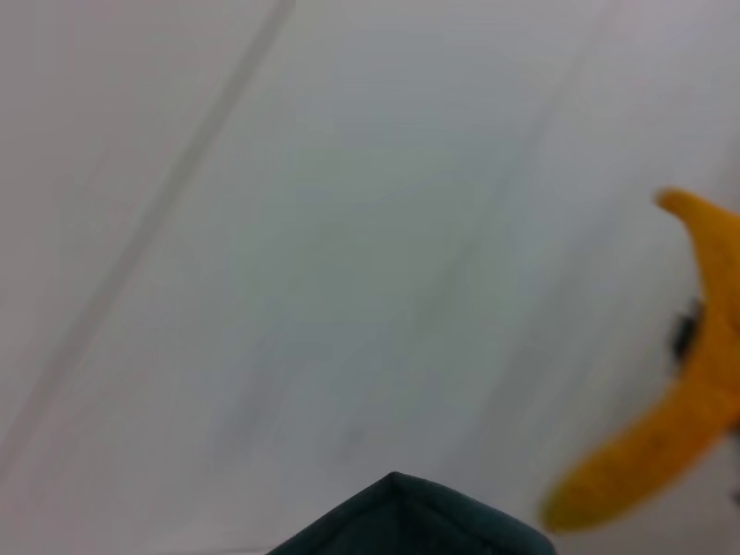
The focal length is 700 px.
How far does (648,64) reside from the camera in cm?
86.0

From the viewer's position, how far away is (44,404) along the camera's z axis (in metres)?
0.415

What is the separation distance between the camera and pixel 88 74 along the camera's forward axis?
346 millimetres

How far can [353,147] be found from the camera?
517mm

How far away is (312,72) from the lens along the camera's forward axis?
454mm

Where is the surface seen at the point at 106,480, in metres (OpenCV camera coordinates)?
(-0.175, 0.137, 0.487)

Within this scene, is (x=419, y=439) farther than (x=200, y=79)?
Yes

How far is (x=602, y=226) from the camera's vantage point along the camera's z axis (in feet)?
3.293

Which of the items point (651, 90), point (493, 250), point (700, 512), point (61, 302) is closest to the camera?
point (61, 302)

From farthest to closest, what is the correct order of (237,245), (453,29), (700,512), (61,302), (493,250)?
(700,512), (493,250), (453,29), (237,245), (61,302)

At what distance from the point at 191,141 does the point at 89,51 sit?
0.261ft

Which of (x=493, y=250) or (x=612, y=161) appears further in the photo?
(x=612, y=161)

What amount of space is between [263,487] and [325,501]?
0.429 feet

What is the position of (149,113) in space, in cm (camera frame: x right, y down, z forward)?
(-11.4, -9.0, 38.0)

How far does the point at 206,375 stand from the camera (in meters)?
0.512

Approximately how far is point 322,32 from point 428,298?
33.4cm

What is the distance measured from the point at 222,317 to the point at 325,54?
19.1 centimetres

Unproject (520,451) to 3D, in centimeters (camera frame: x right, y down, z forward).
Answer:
(27.6, 29.7, 123.3)

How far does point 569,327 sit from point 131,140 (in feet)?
2.837

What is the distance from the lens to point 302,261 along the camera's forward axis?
533 millimetres

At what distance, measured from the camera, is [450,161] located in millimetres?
625

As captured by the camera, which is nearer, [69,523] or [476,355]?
[69,523]

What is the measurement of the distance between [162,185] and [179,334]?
11.3 centimetres
